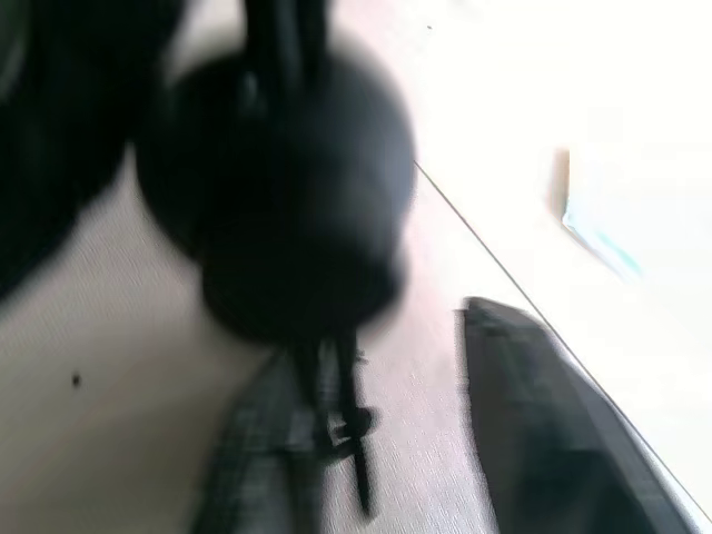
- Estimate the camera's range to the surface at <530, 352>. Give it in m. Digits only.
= 0.069
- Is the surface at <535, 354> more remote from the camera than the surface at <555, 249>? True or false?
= False.
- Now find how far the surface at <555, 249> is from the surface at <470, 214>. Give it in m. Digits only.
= 0.049
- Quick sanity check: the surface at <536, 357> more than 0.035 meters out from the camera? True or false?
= True.
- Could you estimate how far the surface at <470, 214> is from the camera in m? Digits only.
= 0.191
